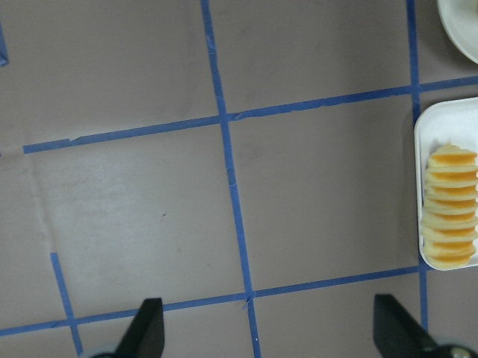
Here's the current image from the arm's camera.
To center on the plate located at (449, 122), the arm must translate right.
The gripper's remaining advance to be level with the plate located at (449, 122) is eleven inches.
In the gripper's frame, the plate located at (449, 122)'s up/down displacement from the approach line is four inches up.
